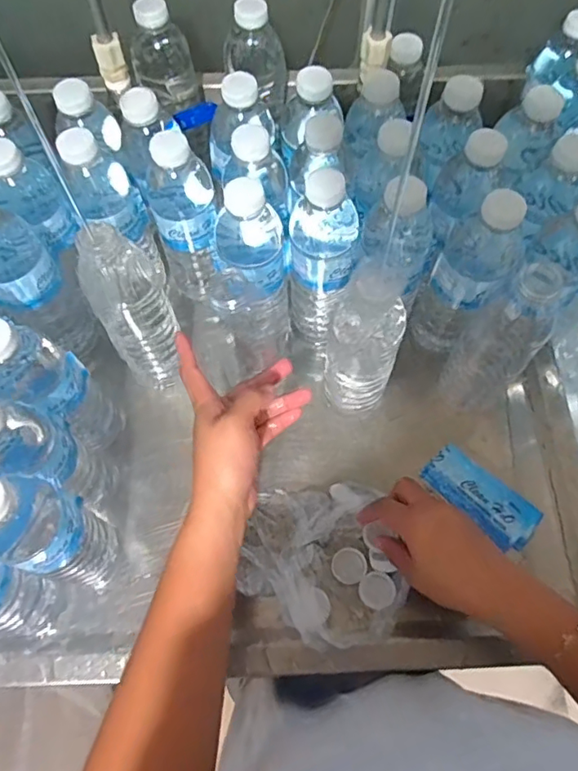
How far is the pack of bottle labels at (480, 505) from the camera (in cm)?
52.5
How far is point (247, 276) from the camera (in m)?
0.472
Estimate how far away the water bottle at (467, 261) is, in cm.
48.8
